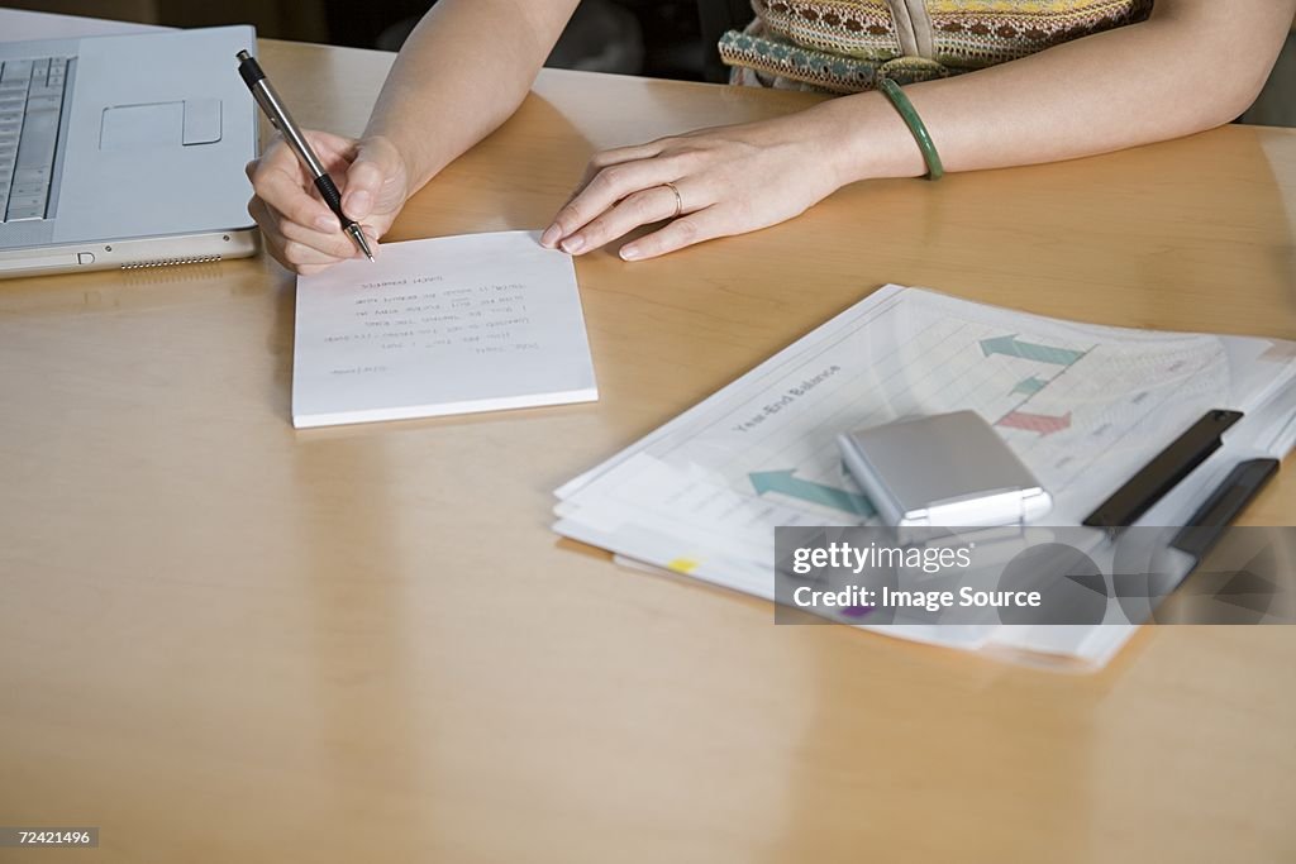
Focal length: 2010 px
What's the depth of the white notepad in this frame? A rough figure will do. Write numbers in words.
one hundred one centimetres
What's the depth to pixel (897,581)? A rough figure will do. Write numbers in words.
eighty-five centimetres
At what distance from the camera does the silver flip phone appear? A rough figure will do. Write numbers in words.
eighty-six centimetres
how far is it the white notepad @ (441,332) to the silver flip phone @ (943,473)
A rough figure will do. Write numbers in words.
twenty-eight centimetres
